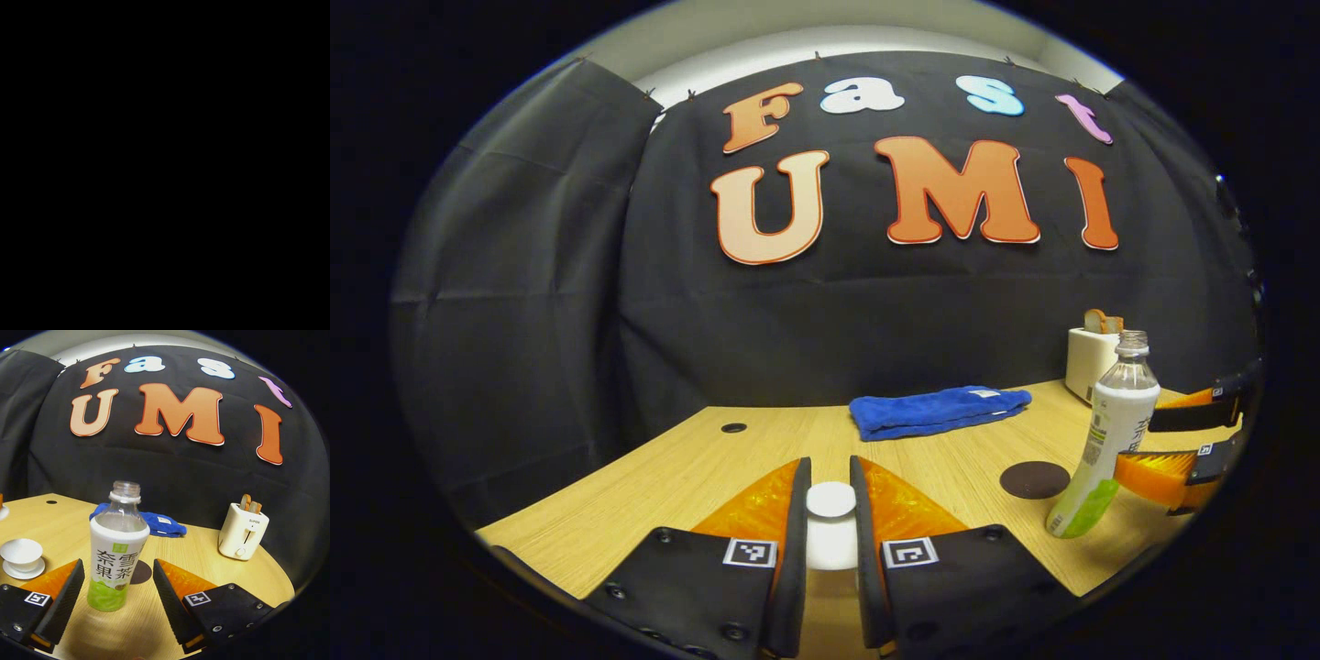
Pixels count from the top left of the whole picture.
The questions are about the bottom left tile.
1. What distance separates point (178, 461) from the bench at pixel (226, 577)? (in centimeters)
46.9 cm
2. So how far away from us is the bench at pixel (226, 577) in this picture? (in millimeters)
300 mm
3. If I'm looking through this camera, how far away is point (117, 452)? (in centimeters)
57.9 cm
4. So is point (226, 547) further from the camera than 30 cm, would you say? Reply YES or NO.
YES
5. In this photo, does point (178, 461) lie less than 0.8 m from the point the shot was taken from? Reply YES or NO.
YES
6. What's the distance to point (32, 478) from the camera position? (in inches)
26.4 in
